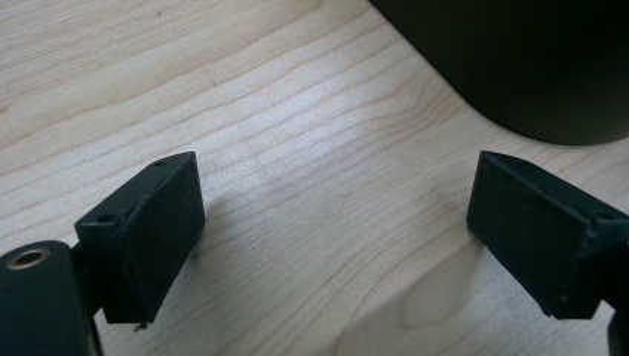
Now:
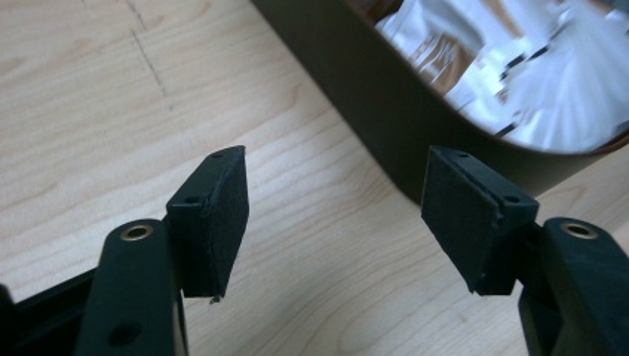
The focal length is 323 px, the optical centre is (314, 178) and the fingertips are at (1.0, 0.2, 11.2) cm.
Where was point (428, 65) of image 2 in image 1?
out of view
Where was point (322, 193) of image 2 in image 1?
[365, 112]
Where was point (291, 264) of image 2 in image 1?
[326, 205]
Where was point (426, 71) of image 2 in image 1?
out of view
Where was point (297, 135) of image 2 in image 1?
[325, 42]
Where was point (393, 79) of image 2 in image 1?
out of view
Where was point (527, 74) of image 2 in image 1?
out of view
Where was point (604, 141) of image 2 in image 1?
out of view
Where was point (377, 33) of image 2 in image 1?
out of view
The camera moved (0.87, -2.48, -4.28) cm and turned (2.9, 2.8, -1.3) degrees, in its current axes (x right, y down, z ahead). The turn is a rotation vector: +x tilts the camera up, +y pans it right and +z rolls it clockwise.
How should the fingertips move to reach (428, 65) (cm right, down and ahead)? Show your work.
In image 1: out of view, so can't triangulate
Depth ≈ 15.5 cm
Right of the camera = (x − centre x) × depth / focal length = (428 − 314) × 15.5 / 323 = 5.5 cm
Down from the camera = (y − centre y) × depth / focal length = (65 − 178) × 15.5 / 323 = -5.4 cm
Offset = (right, down, depth) − fingertips = (5.5, -5.4, 15.5) − (1.0, 0.2, 11.2) = (4.5, -5.6, 4.3) cm
Between the fingers? no
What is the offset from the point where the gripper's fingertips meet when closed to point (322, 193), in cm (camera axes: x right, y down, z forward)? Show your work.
In image 1: (365, 112)
Lens distortion: small
With the camera's turn undone = (365, 112) rotated by (-2.9, -2.8, 1.3) degrees = (350, 130)
Parallax in y = 130 − 193 = -63 px
Pixels from centre = 130 − 178 = -48 px
Depth = (focal length × move down − pixels from centre × move ahead) / parallax = (323 × (-2.48) − (-48) × (-4.28)) / (-63) = (-801.04 − 205.44) / (-63) = -1006.48 / (-63) = 16.0 cm
Right of the camera = (x − centre x) × depth / focal length = (322 − 314) × 16.0 / 323 = 0.4 cm
Down from the camera = (y − centre y) × depth / focal length = (193 − 178) × 16.0 / 323 = 0.7 cm
Offset = (right, down, depth) − fingertips = (0.4, 0.7, 16.0) − (1.0, 0.2, 11.2) = (-0.6, 0.5, 4.8) cm
Between the fingers? no
